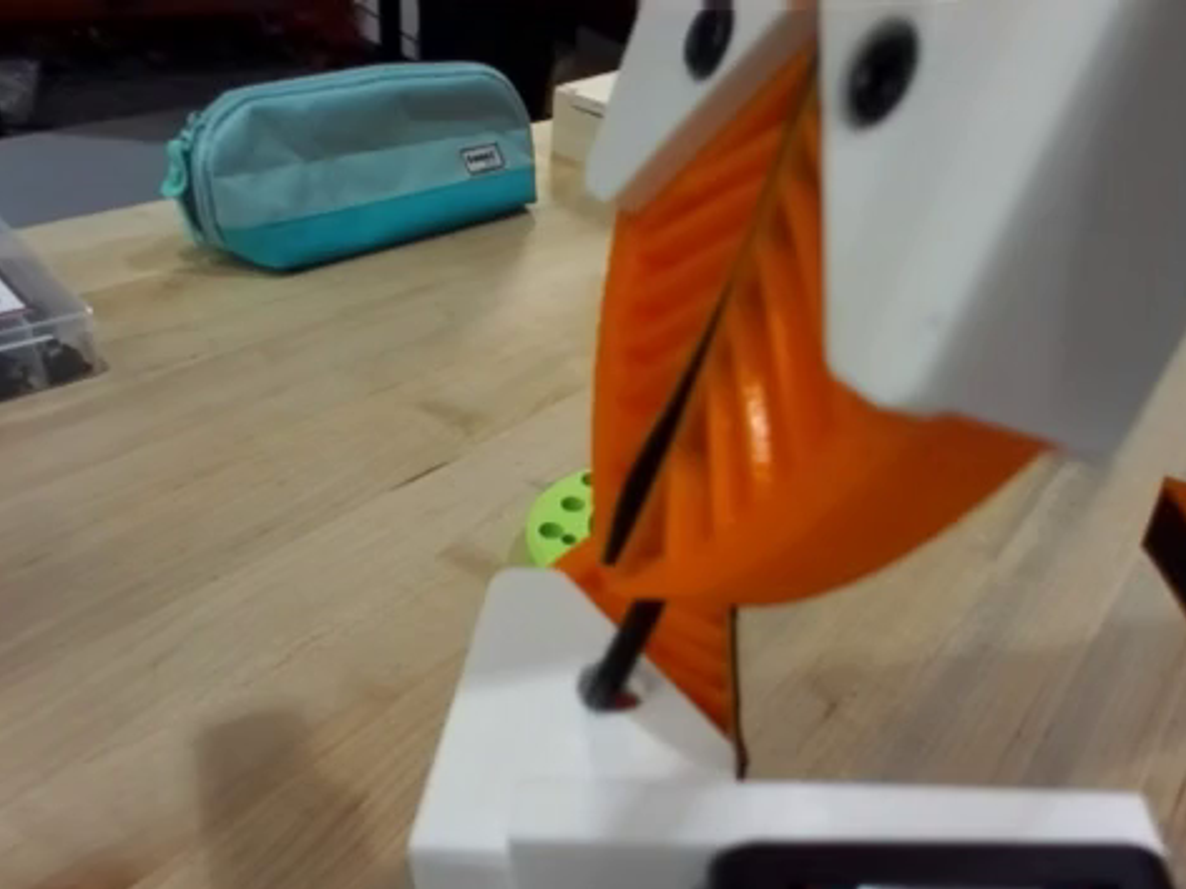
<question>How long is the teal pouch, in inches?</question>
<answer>The real-world length of the teal pouch comes to approximately 8.8 inches.</answer>
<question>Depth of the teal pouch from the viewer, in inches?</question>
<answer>The teal pouch sits 21.1 inches from the camera.</answer>
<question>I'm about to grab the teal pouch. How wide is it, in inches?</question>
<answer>The teal pouch has a width of 3.9 inches.</answer>
